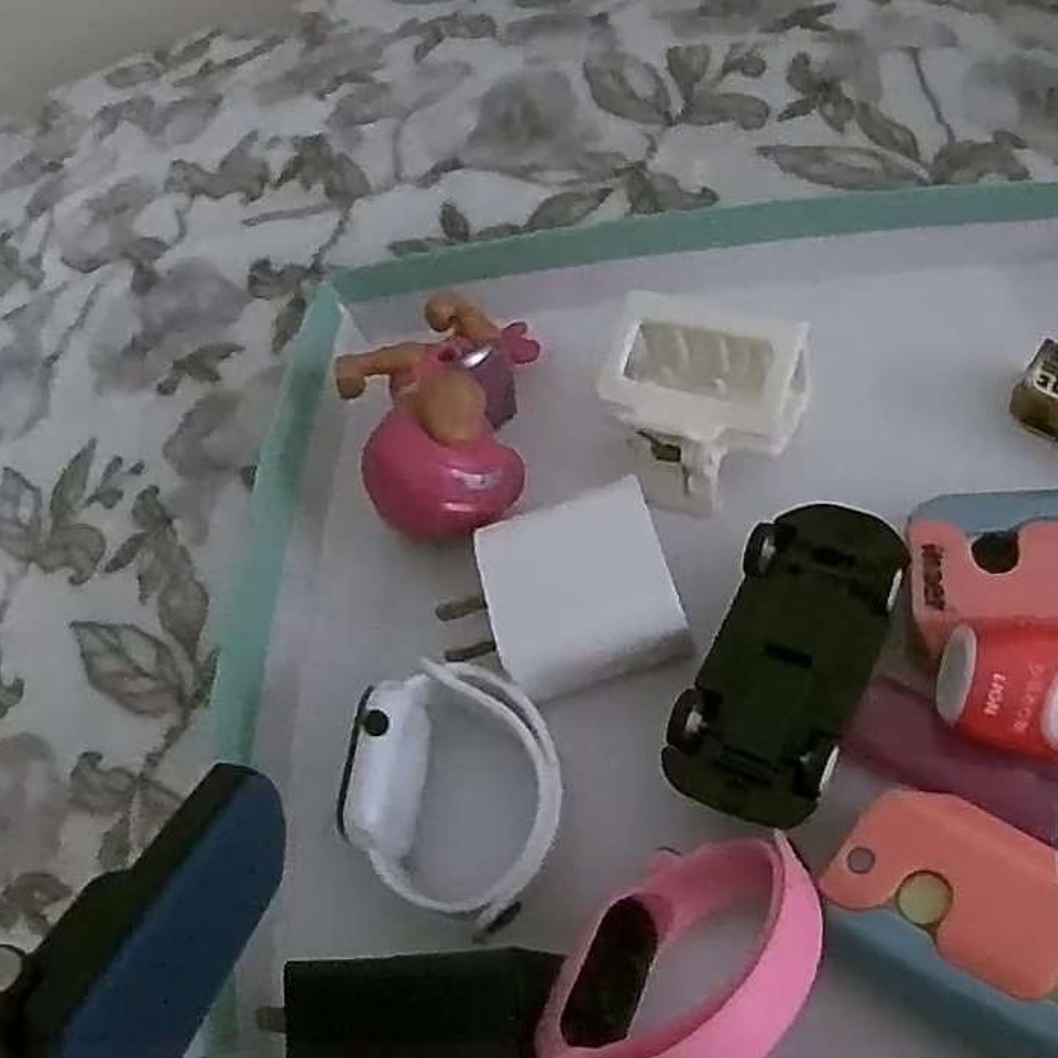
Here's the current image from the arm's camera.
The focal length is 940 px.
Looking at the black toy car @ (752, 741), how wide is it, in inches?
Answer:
1.3 in
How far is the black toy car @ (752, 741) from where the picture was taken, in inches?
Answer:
7.2 in
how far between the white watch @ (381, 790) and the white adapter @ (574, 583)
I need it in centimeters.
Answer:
6.3 cm
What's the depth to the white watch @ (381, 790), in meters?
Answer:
0.188 m
